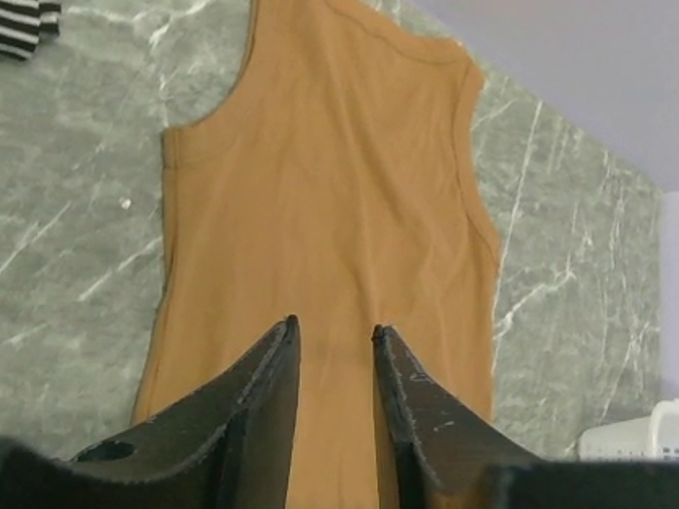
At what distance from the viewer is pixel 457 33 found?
64.8 cm

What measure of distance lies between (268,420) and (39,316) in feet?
0.98

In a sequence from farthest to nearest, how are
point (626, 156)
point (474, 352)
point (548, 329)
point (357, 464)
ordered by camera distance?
point (626, 156) > point (548, 329) > point (474, 352) > point (357, 464)

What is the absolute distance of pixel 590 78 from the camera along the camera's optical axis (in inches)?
27.45

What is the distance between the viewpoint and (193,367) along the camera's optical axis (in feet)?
1.36

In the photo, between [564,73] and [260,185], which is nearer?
[260,185]

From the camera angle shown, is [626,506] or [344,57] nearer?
[626,506]

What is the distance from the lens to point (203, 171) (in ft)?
1.43

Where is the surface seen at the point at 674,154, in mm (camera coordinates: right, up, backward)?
(455, 135, -841)

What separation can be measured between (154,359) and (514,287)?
1.313 ft

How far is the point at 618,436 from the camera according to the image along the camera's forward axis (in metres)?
0.66

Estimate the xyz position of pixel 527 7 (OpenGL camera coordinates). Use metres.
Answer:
(0.178, 0.234, -0.595)

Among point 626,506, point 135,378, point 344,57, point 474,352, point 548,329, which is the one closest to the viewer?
point 626,506

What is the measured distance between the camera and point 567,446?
695mm

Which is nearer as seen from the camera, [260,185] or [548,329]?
[260,185]

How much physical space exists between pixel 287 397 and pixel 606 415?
72.7 cm

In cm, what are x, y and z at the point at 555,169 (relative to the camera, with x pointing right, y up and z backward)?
(25.6, 10.1, -74.5)

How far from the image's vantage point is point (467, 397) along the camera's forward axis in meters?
0.59

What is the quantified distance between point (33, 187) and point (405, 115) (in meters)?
0.33

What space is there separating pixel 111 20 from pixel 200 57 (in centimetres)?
6.3

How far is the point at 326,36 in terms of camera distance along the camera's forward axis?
525 mm

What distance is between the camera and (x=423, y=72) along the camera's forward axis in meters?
0.61

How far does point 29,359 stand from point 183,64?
21.7 cm
